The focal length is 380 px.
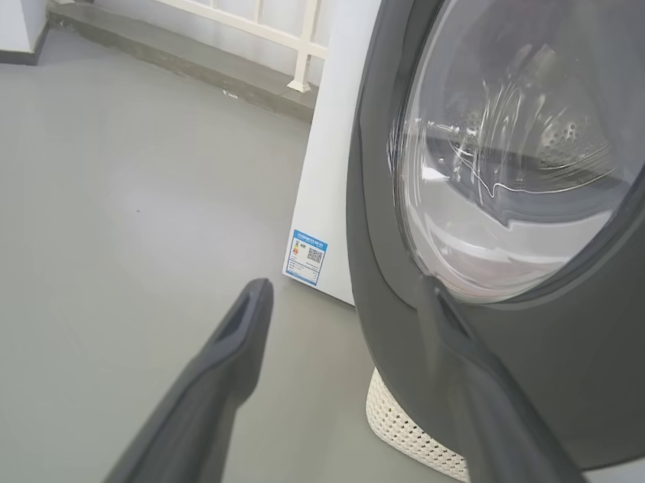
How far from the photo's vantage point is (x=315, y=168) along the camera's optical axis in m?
0.605

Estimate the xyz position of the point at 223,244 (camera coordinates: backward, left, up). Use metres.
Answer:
(-0.732, 0.192, -0.007)

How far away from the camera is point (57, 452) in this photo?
1.340 feet

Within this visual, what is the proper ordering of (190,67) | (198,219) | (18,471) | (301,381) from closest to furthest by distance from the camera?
1. (18,471)
2. (301,381)
3. (198,219)
4. (190,67)

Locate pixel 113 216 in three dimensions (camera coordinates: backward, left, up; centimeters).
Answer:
(-70.4, 38.6, 4.6)

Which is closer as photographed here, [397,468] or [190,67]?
[397,468]

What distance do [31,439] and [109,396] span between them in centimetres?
8.6

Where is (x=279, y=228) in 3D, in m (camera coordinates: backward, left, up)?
(-0.821, 0.093, 0.029)

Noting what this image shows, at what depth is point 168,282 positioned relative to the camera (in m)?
0.629

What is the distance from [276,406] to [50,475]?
10.38 inches

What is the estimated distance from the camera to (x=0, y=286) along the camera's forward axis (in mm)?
534

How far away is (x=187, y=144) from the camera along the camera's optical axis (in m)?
0.966

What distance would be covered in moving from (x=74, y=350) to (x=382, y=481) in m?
0.451

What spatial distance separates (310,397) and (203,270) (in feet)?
0.950

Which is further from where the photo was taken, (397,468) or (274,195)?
(274,195)

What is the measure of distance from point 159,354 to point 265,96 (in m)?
1.003

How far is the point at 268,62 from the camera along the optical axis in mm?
1451

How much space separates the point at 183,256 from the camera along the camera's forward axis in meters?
0.679

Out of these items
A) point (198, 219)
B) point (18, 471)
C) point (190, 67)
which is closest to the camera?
point (18, 471)

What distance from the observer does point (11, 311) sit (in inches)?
20.19

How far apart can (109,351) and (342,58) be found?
19.99 inches

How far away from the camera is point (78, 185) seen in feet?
2.418

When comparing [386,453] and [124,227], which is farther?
[124,227]
